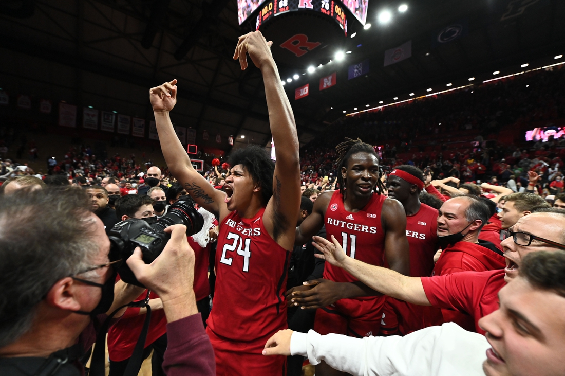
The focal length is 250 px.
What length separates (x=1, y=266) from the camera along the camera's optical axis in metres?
0.64

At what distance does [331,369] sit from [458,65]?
1914cm

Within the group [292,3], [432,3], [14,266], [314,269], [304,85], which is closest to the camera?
[14,266]

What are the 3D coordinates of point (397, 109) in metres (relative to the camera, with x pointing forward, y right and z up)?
(22.55, 10.24, 7.01)

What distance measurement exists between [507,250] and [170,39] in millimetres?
18208

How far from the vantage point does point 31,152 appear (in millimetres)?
15547

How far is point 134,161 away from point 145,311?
67.4 feet

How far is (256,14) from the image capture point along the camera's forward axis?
6820 millimetres

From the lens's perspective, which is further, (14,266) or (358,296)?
(358,296)

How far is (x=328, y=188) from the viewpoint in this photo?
8031 millimetres

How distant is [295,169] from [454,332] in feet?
3.44

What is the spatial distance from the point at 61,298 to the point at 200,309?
2.22 m

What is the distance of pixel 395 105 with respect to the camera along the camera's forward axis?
904 inches

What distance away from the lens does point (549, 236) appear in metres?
1.29

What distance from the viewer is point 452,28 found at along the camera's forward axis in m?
10.9

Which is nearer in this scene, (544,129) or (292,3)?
(292,3)

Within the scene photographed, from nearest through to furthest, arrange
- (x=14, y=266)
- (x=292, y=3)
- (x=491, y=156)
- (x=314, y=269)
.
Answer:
(x=14, y=266)
(x=314, y=269)
(x=292, y=3)
(x=491, y=156)

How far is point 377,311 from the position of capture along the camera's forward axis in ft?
6.91

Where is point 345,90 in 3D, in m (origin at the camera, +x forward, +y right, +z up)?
(20.52, 5.15, 7.88)

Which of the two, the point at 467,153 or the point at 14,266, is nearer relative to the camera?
the point at 14,266

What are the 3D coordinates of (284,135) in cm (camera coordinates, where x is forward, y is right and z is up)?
(141, 1, 30)

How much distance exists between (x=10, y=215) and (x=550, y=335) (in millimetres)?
1580

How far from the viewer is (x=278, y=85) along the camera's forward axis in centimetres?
143
